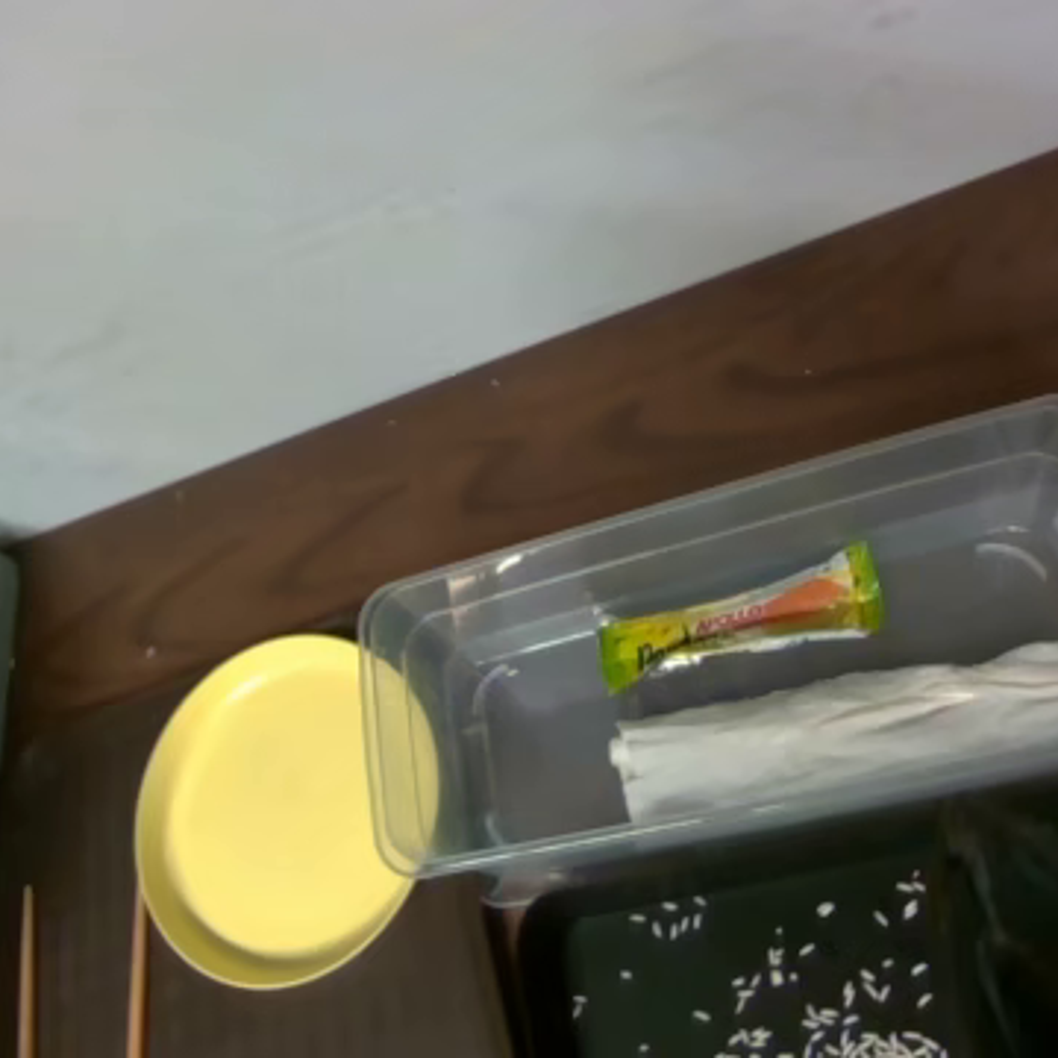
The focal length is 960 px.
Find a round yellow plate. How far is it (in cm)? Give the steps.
Position in the image: (274, 894)
Endpoints: (226, 666), (298, 981)
Apparent size = √((298 - 226)² + (981 - 666)²) = 323 px
Real size ≈ 18.0 cm
Depth = focal length × real size / apparent size = 960 × 18.0 / 323 = 53.5 cm
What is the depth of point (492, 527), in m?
0.56
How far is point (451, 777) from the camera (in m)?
0.47
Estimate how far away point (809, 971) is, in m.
0.40
